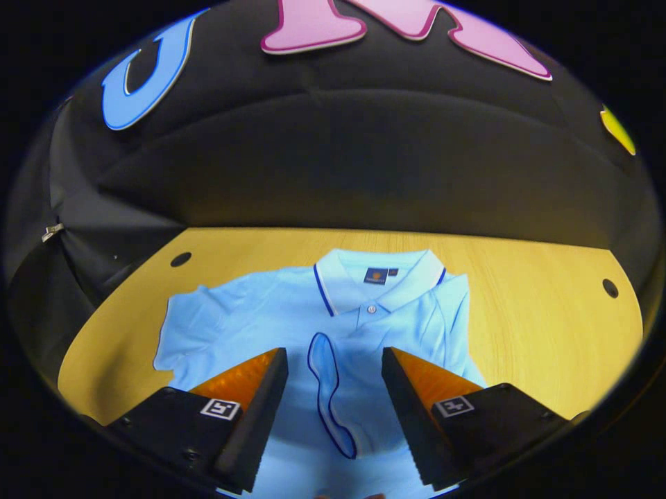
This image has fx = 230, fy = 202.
the depth at the spot at pixel x=472, y=366 (mm)? Reply in plain English. From where the picture was taken, the spot at pixel x=472, y=366 is about 146 millimetres away.
the spot at pixel x=247, y=375 further from lens than the spot at pixel x=385, y=220
True or false? false
If you measured straight from the spot at pixel x=145, y=308 to the spot at pixel x=247, y=375 with a ruler, what would you get (mm)? Reply in plain English. distance from the spot at pixel x=145, y=308 to the spot at pixel x=247, y=375 is roughly 307 millimetres
